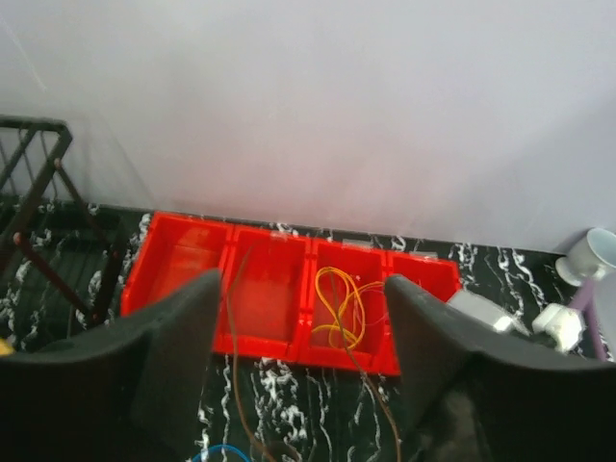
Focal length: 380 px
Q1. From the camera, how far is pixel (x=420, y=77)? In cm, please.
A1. 43.6 centimetres

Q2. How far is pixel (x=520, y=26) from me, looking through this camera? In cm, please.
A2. 38.7 centimetres

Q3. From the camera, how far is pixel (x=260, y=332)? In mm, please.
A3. 565 millimetres

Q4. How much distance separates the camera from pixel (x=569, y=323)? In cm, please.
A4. 19.8 centimetres

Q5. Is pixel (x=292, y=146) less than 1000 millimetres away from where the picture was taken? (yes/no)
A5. Yes

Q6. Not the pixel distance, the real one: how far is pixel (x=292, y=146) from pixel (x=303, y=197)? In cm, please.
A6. 11.6 centimetres

